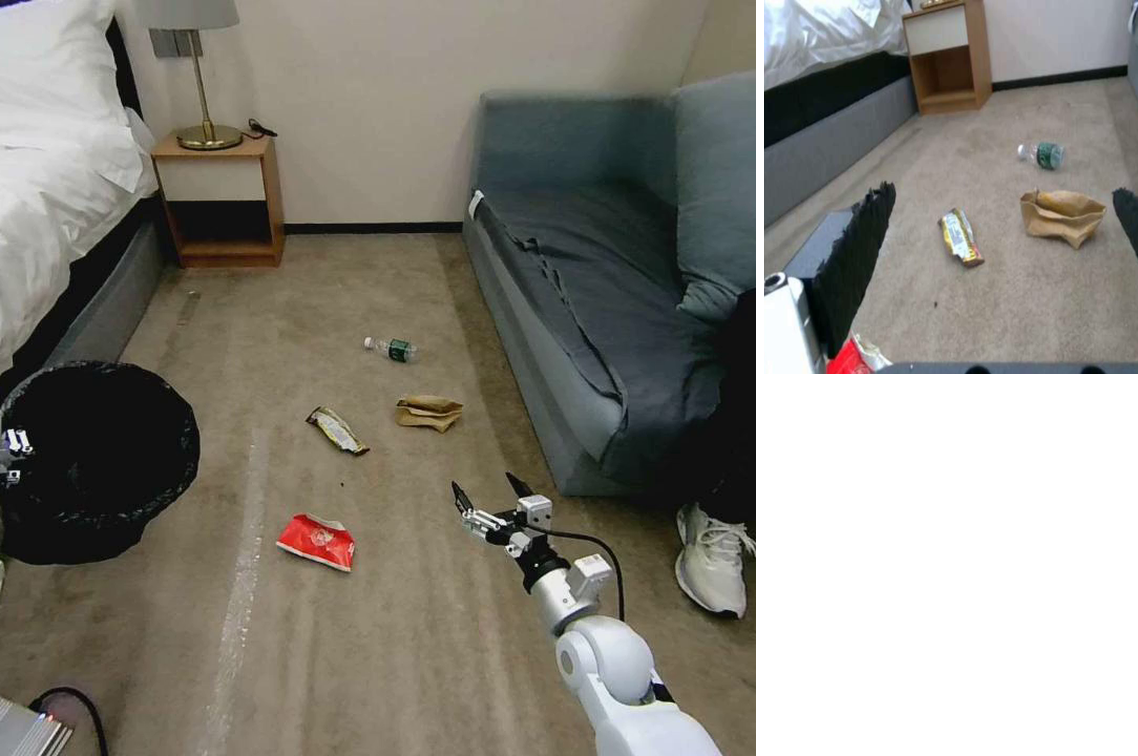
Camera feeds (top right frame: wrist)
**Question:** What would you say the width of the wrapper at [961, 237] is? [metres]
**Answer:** 0.072

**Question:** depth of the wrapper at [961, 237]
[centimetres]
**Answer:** 63.4

